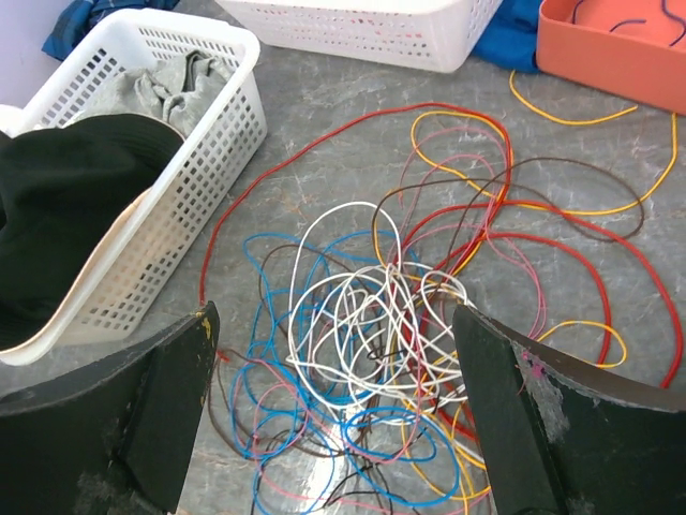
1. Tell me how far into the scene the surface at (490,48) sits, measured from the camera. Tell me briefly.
Depth: 39.9 cm.
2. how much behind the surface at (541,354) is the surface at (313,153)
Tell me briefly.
34.0 cm farther.
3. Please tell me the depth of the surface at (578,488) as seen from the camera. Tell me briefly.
I'd estimate 7.4 cm.
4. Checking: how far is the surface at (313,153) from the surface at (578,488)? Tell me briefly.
About 40.0 cm, straight-line.
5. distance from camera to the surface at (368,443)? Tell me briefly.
Somewhere near 31.1 cm.
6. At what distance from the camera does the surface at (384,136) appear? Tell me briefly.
41.6 cm.
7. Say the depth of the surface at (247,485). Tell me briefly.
It's 32.9 cm away.
